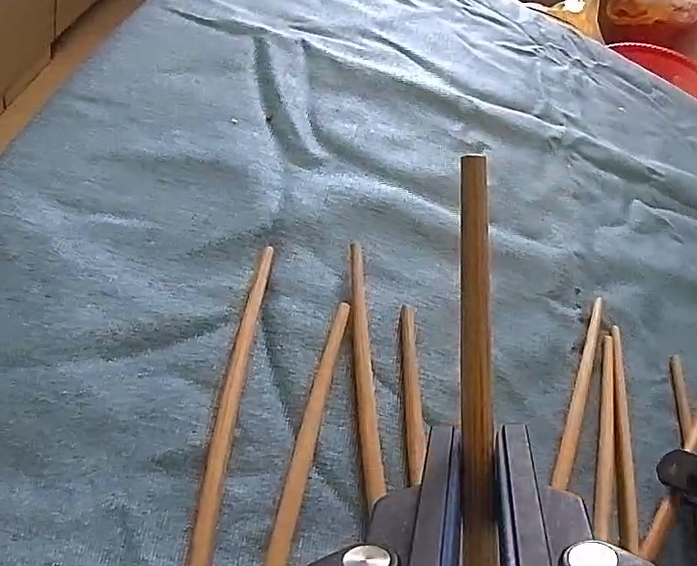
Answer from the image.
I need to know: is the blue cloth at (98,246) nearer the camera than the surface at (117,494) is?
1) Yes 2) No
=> 2
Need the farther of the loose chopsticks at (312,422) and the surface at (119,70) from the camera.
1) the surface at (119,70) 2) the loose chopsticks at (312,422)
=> 1
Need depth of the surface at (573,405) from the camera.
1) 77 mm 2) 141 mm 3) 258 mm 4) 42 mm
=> 3
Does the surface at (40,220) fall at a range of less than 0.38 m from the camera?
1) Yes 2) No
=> 1
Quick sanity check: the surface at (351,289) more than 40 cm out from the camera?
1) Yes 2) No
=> 2
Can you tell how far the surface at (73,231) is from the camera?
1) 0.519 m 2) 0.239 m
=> 2
